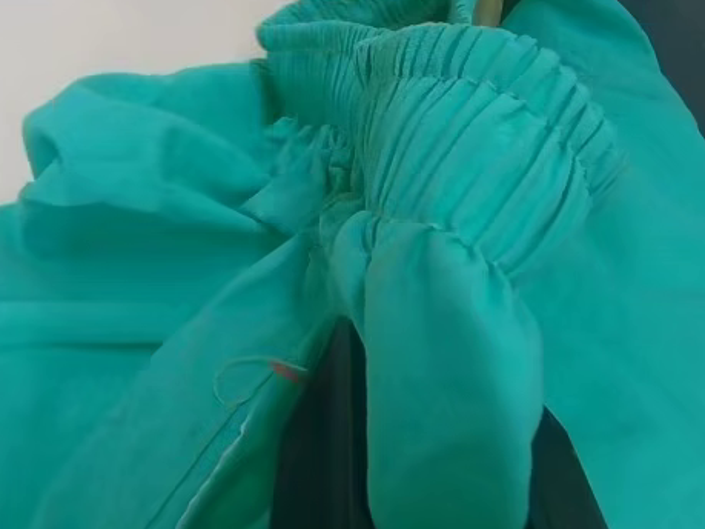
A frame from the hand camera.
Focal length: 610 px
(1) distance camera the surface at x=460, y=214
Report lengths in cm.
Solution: ~6.8 cm.
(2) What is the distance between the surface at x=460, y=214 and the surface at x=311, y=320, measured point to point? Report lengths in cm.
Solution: ~4.2 cm.
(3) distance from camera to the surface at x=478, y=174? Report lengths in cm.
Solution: ~6.9 cm.
